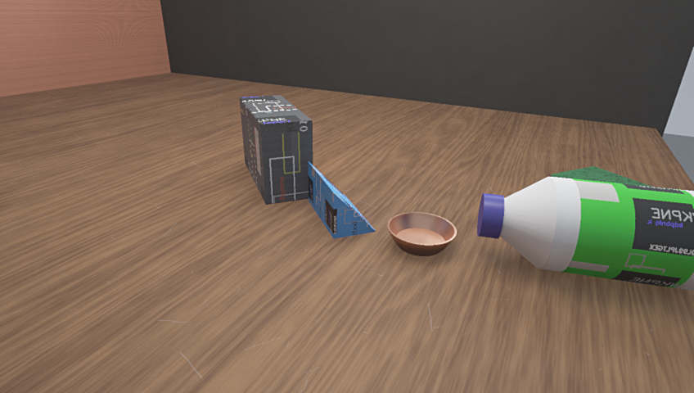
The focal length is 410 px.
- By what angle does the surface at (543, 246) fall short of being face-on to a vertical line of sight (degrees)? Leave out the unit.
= 85
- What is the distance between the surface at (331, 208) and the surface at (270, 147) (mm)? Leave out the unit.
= 82
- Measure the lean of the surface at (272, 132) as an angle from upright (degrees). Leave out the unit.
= 0
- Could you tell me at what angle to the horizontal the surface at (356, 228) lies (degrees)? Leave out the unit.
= 90
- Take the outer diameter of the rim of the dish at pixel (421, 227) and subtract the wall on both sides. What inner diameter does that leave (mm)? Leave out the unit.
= 48
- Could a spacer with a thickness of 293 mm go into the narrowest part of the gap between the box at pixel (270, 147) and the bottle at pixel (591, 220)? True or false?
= False
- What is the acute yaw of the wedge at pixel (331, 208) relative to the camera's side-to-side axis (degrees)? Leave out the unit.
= 70
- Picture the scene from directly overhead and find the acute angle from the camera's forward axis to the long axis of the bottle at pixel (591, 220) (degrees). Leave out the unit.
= 77
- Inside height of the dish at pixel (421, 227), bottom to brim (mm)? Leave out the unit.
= 11
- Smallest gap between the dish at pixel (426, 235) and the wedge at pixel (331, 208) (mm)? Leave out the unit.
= 16
